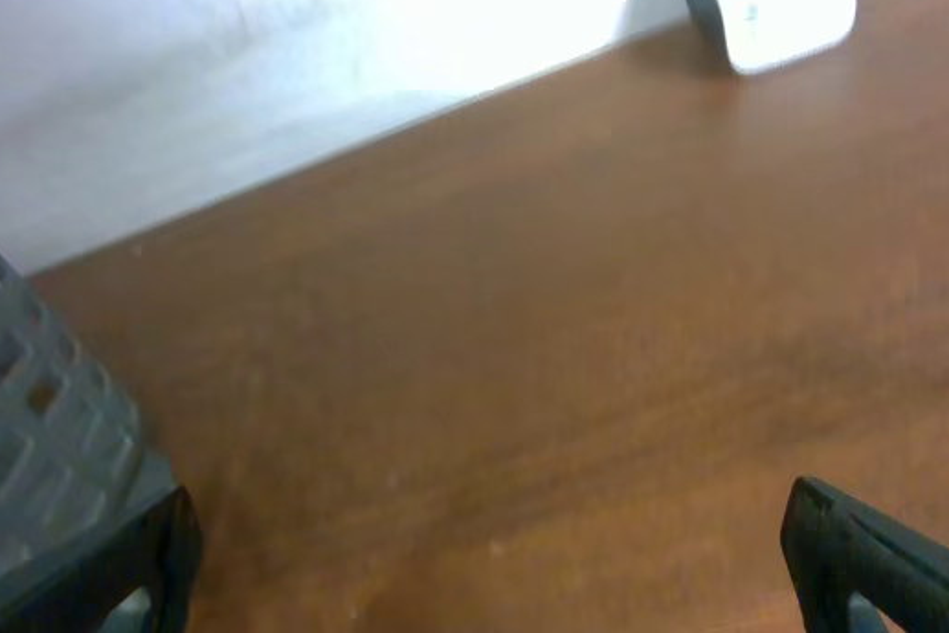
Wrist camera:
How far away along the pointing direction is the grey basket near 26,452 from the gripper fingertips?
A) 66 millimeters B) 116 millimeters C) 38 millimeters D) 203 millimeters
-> B)
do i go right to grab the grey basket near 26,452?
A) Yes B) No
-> B)
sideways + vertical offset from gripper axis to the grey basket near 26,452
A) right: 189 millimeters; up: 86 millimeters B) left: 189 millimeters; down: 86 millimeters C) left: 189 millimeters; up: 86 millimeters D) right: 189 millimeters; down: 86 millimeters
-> B)
